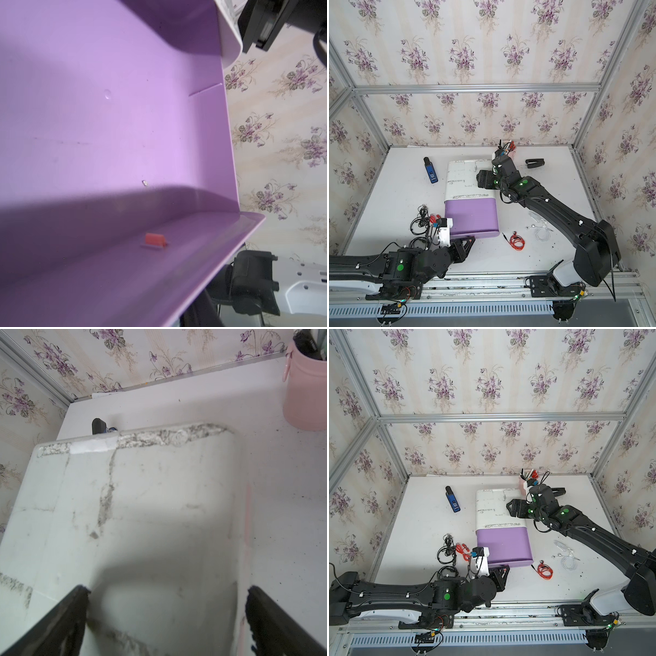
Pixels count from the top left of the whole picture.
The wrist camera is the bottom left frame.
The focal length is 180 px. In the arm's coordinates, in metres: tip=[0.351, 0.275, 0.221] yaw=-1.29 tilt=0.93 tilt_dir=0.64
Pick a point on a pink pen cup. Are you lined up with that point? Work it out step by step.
Pink pen cup: pixel (325, 385)
Going straight down, the gripper lands at: (164, 596)
Gap right in the picture ≈ 0.152 m
Gap up in the picture ≈ 0.209 m
Picture right, in the arm's axes = (cos(yaw), sin(yaw)) = (cos(-1.29), sin(-1.29)) = (0.277, -0.961)
Picture up, in the arm's axes = (-sin(yaw), cos(yaw)) = (0.961, 0.277)
Move = gap right * picture right + gap up * picture up = 0.152 * (0.277, -0.961) + 0.209 * (0.961, 0.277) = (0.243, -0.088) m
New position = tip + move = (0.351, 0.275) + (0.243, -0.088) = (0.594, 0.187) m
Distance to move = sqrt(0.243^2 + (-0.088)^2) = 0.258 m
Lined up (within 0.02 m)? 0.258 >= 0.02, so no
